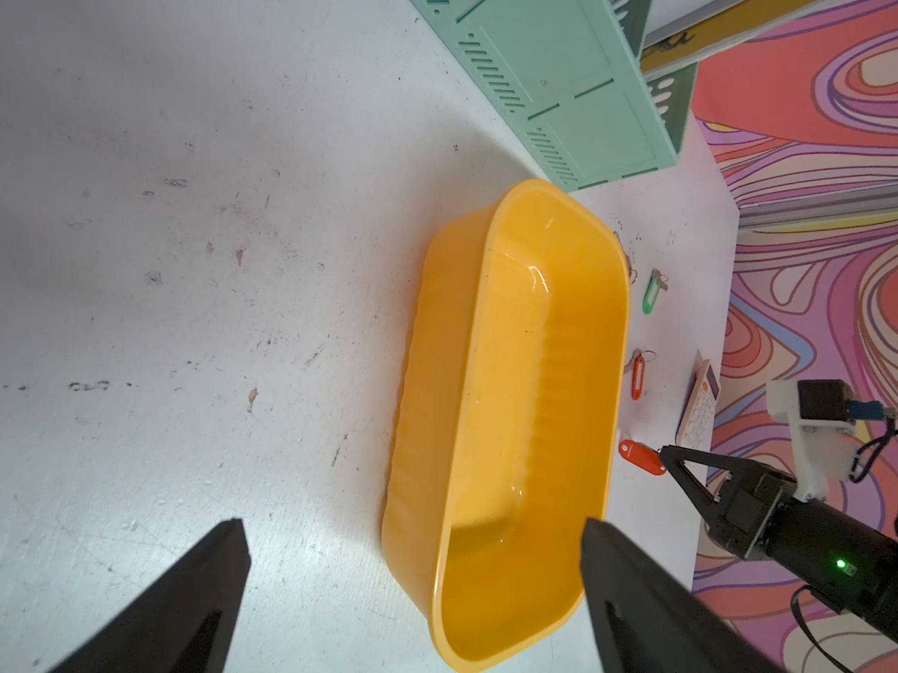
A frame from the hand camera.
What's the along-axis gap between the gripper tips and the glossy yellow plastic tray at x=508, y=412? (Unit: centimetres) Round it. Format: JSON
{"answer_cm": 18}
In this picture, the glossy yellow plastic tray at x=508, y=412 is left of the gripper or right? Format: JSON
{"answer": "right"}
